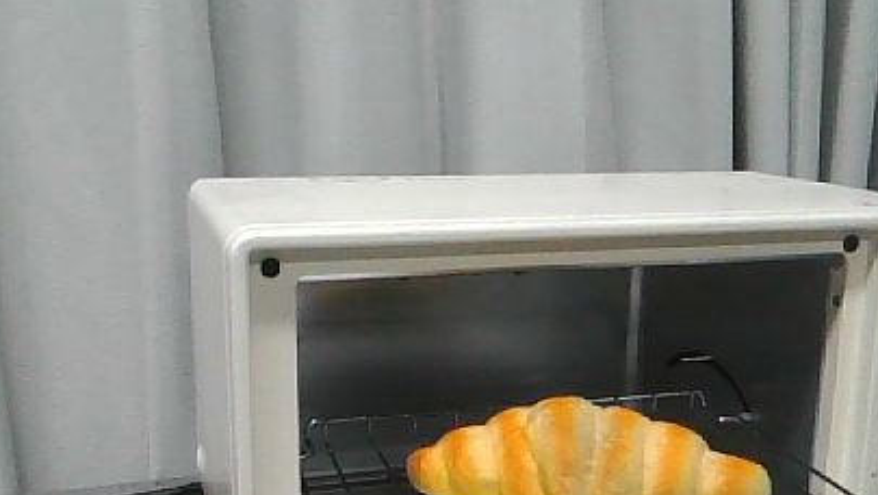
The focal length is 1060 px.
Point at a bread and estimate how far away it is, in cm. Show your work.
Position in the image: (566, 467)
Edge pixels: (408, 462), (766, 474)
Apparent size = sqrt((766 - 408)**2 + (474 - 462)**2) = 358 px
True size ~ 15.9 cm
Depth = focal length * true size / apparent size = 1060 * 15.9 / 358 = 47.1 cm
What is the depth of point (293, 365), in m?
0.426
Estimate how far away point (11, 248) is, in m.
0.680
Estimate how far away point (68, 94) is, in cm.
67.0
